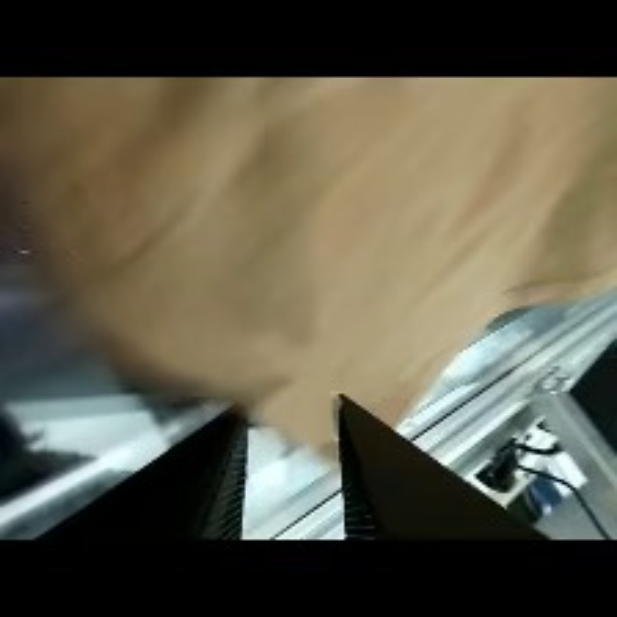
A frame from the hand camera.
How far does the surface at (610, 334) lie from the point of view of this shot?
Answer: About 50.6 cm
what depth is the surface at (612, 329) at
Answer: About 49.9 cm
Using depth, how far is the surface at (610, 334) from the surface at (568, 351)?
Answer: About 6.6 cm
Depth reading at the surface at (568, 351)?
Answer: About 46.4 cm
